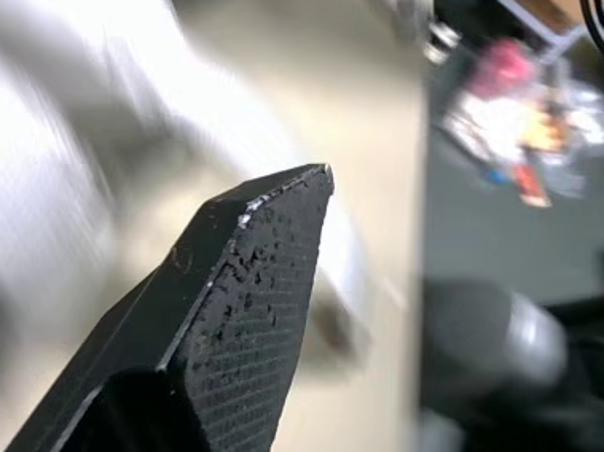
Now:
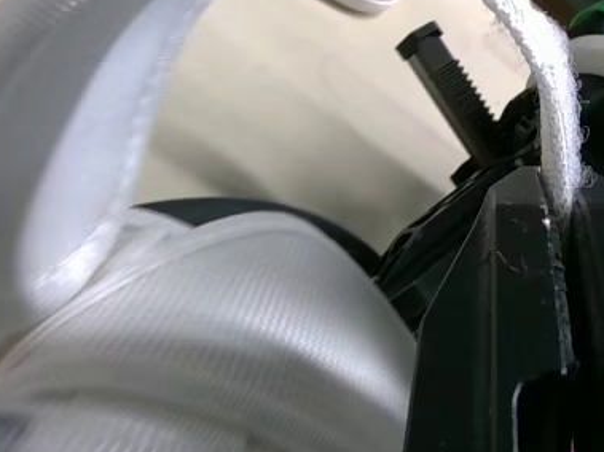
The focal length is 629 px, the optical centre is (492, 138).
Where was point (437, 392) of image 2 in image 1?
on the gripper
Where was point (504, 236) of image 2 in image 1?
on the gripper
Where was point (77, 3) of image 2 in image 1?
out of view
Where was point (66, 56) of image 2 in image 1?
out of view
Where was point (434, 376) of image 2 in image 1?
on the gripper
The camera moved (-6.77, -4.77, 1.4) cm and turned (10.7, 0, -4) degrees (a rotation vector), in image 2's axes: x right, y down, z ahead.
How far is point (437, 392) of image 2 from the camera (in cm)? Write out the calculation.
Match in image 1: it moves with the camera, so can't triangulate
Depth ≈ 5.8 cm
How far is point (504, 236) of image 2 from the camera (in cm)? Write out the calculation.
Match in image 1: it moves with the camera, so can't triangulate
Depth ≈ 7.2 cm
